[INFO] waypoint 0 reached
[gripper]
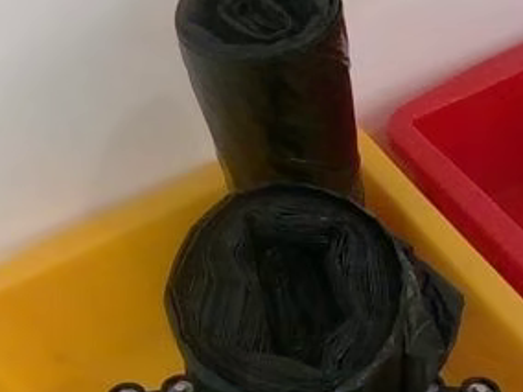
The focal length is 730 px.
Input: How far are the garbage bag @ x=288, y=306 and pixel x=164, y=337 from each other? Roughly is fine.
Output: 201 millimetres
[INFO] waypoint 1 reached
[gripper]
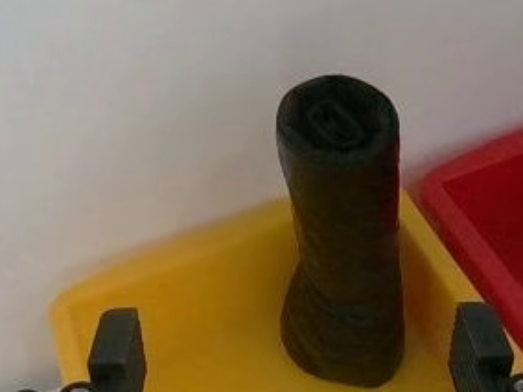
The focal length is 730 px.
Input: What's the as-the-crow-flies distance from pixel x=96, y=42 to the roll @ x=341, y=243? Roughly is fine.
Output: 122 millimetres
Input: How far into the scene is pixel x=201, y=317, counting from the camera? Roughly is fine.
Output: 383 millimetres
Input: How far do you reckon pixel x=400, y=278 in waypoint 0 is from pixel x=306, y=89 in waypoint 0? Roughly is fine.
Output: 72 millimetres
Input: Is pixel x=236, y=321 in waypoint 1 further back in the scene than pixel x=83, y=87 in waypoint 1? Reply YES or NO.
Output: YES
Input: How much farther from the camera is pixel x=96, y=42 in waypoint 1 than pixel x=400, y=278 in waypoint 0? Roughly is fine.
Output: 162 millimetres
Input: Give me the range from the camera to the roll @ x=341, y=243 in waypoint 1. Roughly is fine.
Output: 277 millimetres
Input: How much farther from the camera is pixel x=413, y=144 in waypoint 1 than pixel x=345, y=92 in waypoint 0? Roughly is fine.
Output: 172 millimetres
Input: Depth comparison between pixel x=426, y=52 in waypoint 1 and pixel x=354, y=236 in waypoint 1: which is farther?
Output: pixel x=426, y=52 in waypoint 1
